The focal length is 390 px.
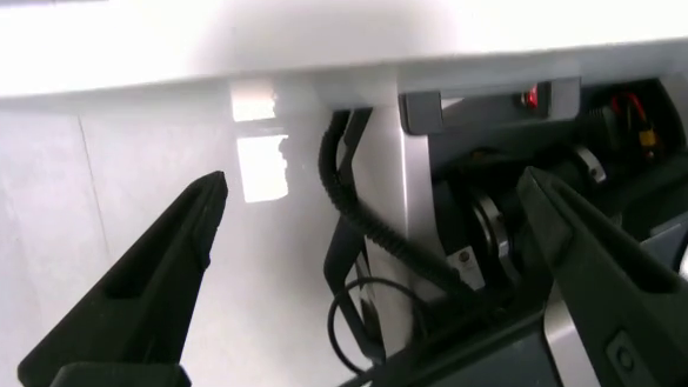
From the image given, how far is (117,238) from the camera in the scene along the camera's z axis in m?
0.56

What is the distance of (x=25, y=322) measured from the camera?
0.58 meters

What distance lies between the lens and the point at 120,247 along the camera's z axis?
0.56 m

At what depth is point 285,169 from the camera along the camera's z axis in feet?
1.84

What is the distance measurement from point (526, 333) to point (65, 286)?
63.9 centimetres

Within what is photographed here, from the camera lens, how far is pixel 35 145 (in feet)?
1.72

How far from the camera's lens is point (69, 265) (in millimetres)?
566

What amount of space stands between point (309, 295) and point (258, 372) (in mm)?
166

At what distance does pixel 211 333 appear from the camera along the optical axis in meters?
0.61

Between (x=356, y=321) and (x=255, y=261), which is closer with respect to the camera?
(x=356, y=321)

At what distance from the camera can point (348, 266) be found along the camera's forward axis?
0.48 m

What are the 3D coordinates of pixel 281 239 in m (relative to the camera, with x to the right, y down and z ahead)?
(-0.096, 0.072, 0.591)

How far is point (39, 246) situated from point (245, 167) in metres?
0.33

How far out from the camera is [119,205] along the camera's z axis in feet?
1.81

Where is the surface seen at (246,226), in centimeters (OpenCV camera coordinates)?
(-14.8, 5.1, 58.1)

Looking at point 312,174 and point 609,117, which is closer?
point 609,117

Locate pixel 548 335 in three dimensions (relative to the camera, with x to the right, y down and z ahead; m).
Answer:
(0.122, 0.085, 0.220)

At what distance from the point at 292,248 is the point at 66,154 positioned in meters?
0.34

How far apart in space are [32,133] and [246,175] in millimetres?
290

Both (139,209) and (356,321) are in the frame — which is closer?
(356,321)

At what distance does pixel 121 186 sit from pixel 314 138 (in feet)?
0.93
